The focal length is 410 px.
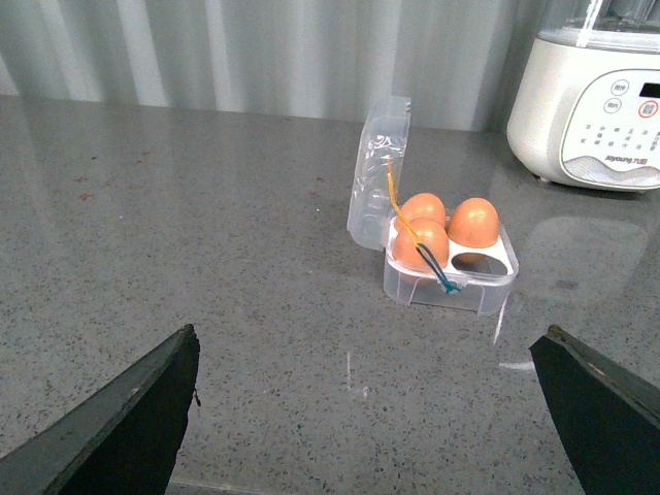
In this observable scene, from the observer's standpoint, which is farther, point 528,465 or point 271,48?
point 271,48

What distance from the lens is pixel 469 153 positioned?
64.3cm

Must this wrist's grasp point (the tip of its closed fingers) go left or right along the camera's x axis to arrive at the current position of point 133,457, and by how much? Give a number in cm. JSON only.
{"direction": "left", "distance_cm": 4.3}

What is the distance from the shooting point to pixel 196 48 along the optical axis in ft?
2.380

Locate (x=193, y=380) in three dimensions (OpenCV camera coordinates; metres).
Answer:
(-0.032, 0.030, 0.096)

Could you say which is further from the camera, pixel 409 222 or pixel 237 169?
pixel 237 169

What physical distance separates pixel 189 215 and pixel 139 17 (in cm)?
50.1

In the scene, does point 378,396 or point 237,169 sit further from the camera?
point 237,169

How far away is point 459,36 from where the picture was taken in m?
0.673

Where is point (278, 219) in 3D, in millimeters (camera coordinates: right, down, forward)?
(-52, -36, 428)

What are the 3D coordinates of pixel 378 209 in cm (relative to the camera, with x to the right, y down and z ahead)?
(3.9, -3.4, 32.4)

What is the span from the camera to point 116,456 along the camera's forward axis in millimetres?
67

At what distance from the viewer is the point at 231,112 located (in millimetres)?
774

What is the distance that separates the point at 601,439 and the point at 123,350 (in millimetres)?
268

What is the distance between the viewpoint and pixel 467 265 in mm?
320

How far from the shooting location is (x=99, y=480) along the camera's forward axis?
63 mm

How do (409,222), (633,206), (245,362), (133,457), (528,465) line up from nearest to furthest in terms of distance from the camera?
(133,457) → (528,465) → (245,362) → (409,222) → (633,206)

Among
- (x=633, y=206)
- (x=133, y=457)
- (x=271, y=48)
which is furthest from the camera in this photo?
(x=271, y=48)

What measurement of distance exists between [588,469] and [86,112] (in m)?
0.869

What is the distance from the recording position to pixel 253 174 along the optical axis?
52.5cm

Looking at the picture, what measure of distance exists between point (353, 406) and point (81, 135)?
0.619 m

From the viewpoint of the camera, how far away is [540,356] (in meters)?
0.099

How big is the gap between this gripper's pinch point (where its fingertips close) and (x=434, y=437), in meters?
0.155

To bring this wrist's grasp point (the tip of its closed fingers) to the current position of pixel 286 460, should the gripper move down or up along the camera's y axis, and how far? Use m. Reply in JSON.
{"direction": "down", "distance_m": 0.085}

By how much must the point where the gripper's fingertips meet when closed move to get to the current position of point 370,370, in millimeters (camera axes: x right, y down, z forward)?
(18, 53, 161)

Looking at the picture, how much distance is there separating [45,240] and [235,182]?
20.9cm
